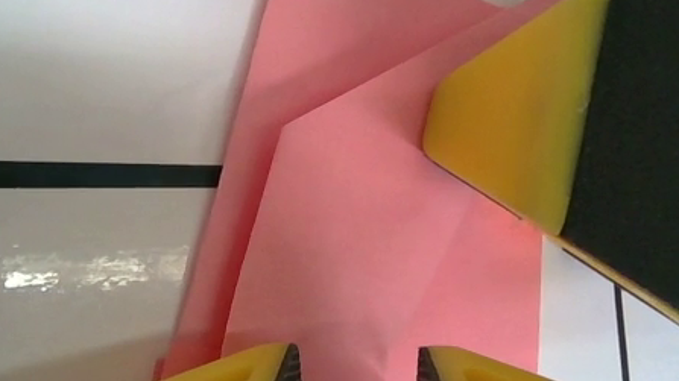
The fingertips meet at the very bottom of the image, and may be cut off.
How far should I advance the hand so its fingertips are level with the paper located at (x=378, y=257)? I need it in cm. The paper located at (x=378, y=257): 3.3 centimetres.
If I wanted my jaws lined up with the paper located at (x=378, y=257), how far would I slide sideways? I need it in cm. Should be 0.4 centimetres to the right.
